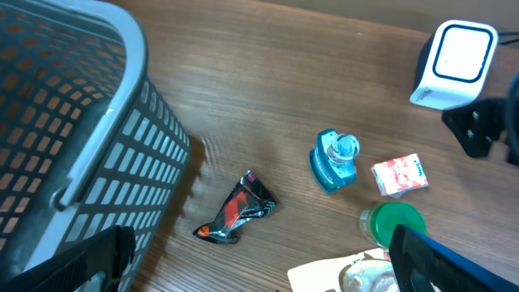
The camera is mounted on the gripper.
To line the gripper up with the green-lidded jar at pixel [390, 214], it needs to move 178 millimetres to the right.
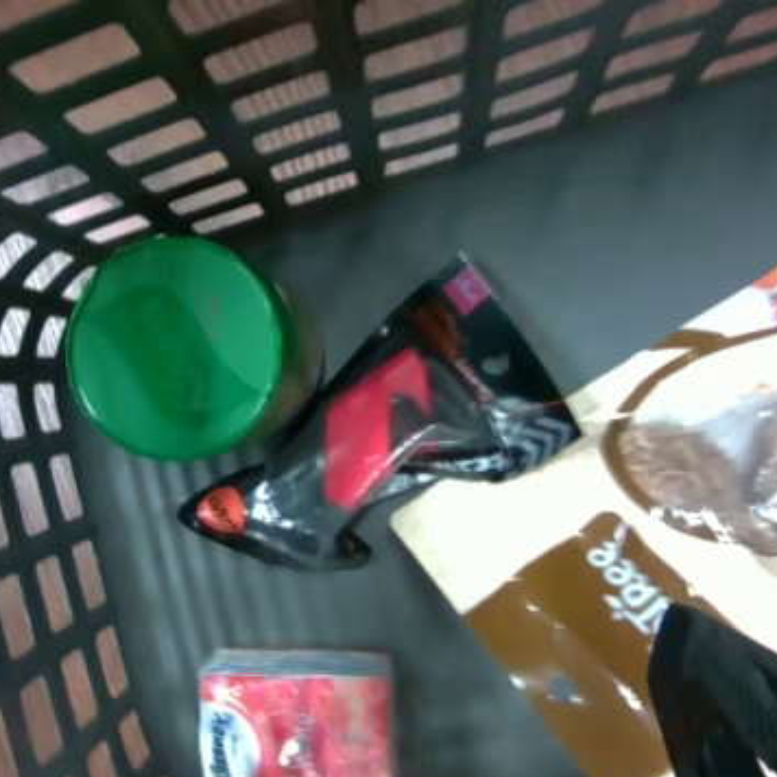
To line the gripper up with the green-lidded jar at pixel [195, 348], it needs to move 30 millimetres to the left.
